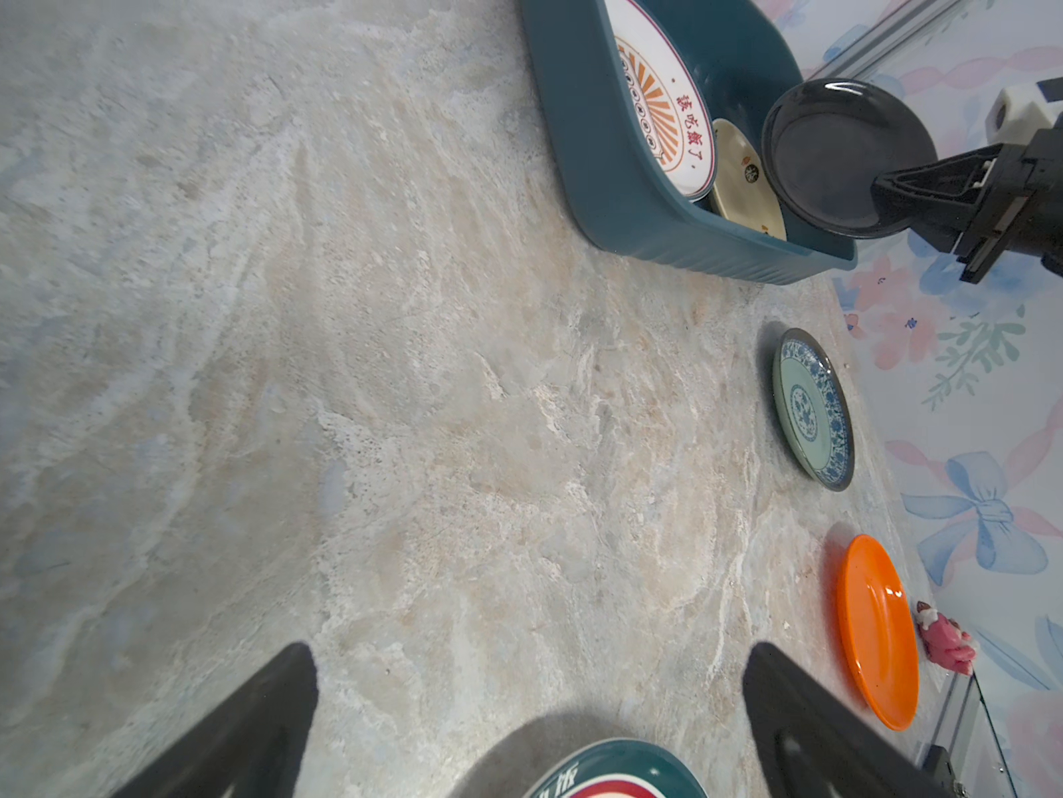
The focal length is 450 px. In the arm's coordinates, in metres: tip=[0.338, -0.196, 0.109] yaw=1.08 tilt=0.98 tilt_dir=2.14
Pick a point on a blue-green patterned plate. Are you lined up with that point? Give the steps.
Blue-green patterned plate: at (614, 769)
Where the gripper would land if it went straight down: (387, 625)
Gap right in the picture ≈ 0.105 m
Gap up in the picture ≈ -0.060 m
Picture right, in the arm's axes = (cos(yaw), sin(yaw)) = (cos(1.08), sin(1.08)) = (0.471, 0.882)
Picture up, in the arm's axes = (-sin(yaw), cos(yaw)) = (-0.882, 0.471)
Move = gap right · picture right + gap up · picture up = 0.105 · (0.471, 0.882) + (-0.060) · (-0.882, 0.471) = (0.102, 0.064) m
Target = tip + move = (0.338, -0.196) + (0.102, 0.064) = (0.440, -0.132) m
Length of the move = √(0.102² + 0.064²) = 0.120 m
Lined up (within 0.02 m)? 0.120 ≥ 0.02, so no
